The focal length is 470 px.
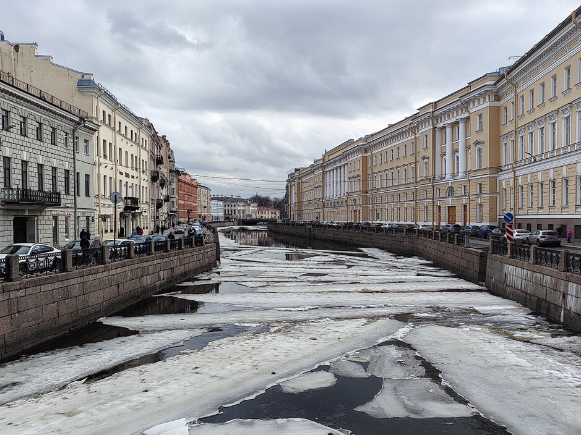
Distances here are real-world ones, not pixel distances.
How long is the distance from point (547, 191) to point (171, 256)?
979 inches

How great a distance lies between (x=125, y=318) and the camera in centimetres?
1551

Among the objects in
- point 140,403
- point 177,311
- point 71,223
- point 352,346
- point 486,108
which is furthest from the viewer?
point 486,108

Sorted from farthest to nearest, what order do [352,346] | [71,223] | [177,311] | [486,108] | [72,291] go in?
1. [486,108]
2. [71,223]
3. [177,311]
4. [72,291]
5. [352,346]

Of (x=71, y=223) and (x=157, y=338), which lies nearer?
(x=157, y=338)

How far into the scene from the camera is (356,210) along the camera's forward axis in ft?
259

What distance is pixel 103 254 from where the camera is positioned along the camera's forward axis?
16.3 meters

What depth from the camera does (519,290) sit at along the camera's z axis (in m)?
16.9

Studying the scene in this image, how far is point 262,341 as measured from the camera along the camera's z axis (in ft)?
38.8

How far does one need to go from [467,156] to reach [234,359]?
41.4 metres

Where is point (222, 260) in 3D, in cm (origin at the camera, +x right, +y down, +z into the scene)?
(-526, 334, 3629)

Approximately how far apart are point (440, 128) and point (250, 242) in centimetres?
2758

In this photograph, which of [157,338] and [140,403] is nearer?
[140,403]

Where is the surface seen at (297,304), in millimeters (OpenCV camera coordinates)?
(250, 3135, 16769)

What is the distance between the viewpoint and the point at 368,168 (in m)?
75.4

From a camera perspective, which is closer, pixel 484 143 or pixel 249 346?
pixel 249 346

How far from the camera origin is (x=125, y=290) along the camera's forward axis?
1757cm

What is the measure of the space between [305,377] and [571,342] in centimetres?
707

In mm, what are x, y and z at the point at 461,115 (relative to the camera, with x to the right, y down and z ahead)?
(17082, -10125, 46348)

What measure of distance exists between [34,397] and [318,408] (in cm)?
516

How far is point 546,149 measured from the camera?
31.6 m

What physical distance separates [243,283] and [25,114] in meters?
13.9

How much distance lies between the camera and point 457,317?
14.6 meters
